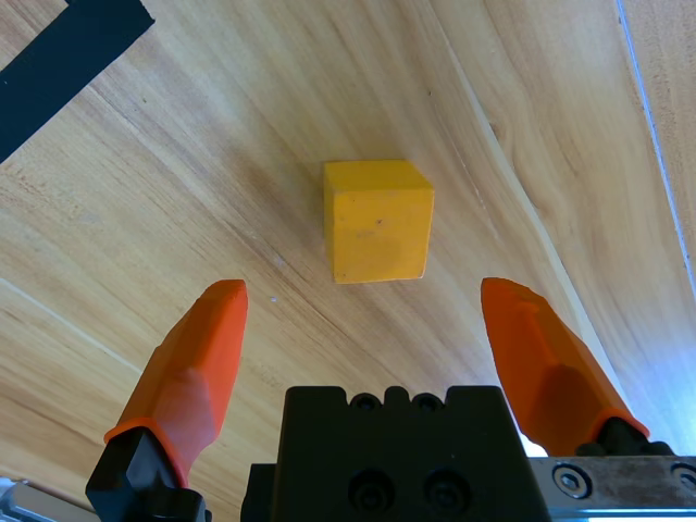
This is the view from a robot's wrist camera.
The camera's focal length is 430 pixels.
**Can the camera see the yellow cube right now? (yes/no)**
yes

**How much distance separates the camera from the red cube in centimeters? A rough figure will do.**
not visible

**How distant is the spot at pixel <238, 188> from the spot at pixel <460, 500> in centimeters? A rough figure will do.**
16

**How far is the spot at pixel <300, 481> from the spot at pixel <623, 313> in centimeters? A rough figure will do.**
27

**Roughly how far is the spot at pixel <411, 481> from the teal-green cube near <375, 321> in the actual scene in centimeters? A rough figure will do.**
can't see any teal-green cube

